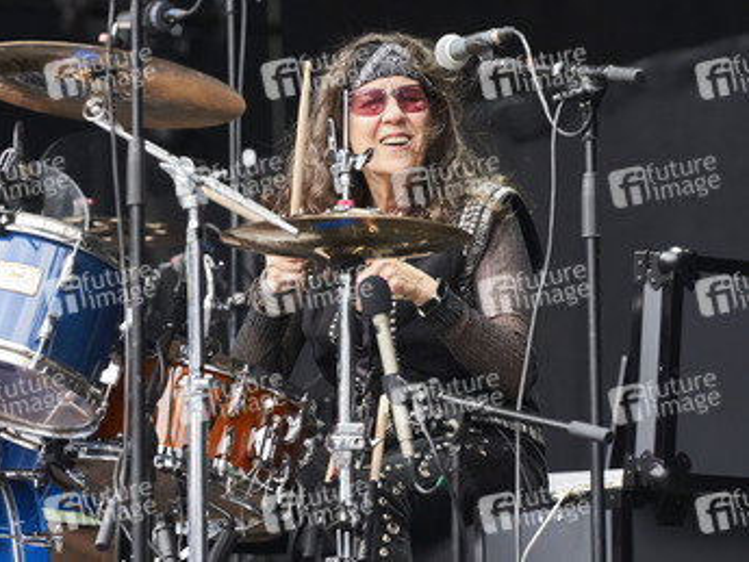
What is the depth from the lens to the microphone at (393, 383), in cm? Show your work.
Opposite edges: (371, 276), (408, 459)
Actual span parallel to the image plane ≈ 27.2 cm
Span in pixels = √((408 − 371)² + (459 − 276)²) = 187 px
Focal length ≈ 5430 px
Distance from the camera = focal length × actual span ÷ span in pixels = 5430 × 27.2 ÷ 187 = 789.8 cm
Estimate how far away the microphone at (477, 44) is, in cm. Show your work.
Opposite edges: (442, 68), (511, 26)
Actual span parallel to the image plane ≈ 12.0 cm
Span in pixels = √((511 − 442)² + (68 − 26)²) = 81 px
Distance from the camera = focal length × actual span ÷ span in pixels = 5430 × 12.0 ÷ 81 = 804.4 cm
